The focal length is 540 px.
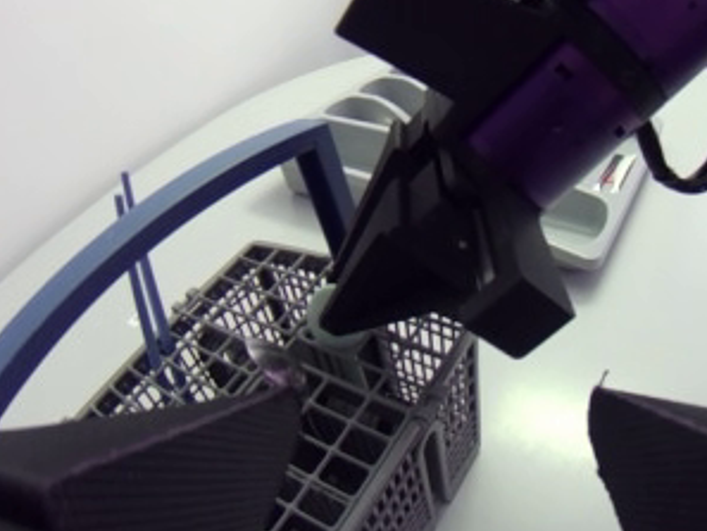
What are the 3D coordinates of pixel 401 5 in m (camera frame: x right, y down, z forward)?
(0.011, -0.071, 0.135)

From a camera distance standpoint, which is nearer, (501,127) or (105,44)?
(501,127)

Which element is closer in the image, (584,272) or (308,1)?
(584,272)

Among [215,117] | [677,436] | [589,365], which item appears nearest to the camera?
[677,436]

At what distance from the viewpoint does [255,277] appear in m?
0.29

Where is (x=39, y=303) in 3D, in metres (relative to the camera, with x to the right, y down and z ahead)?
(-0.093, 0.011, 0.140)

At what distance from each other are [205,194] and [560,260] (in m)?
0.30

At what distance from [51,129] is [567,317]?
2.261ft

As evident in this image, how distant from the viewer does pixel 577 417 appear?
0.31m

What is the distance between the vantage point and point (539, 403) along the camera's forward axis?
0.33 meters

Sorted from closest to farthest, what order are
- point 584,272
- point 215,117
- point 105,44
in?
point 584,272
point 105,44
point 215,117

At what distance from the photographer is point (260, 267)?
11.52 inches

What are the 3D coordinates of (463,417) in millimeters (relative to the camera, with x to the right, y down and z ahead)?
(53, 77, 259)

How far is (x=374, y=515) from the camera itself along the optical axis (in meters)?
0.20

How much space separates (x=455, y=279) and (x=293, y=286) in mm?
146

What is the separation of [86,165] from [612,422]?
73.7 centimetres

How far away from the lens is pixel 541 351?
36.1 cm

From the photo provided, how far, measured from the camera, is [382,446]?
20.1 cm

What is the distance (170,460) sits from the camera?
0.07m

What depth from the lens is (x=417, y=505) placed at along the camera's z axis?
0.23 metres

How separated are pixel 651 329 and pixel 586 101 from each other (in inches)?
10.86

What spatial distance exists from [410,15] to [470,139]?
0.137ft

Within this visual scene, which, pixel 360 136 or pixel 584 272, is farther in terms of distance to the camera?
pixel 360 136
